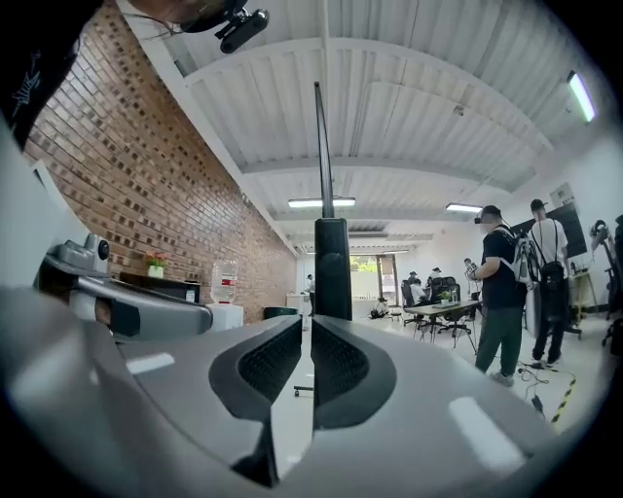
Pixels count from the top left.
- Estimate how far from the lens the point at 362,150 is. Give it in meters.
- about 1.628 meters
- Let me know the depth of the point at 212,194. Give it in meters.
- about 1.245 meters
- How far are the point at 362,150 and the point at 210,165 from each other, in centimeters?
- about 174.6 centimeters
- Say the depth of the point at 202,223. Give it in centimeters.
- about 113.8 centimeters
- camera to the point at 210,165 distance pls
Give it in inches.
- about 45.8 inches
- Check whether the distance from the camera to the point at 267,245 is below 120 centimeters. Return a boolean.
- false
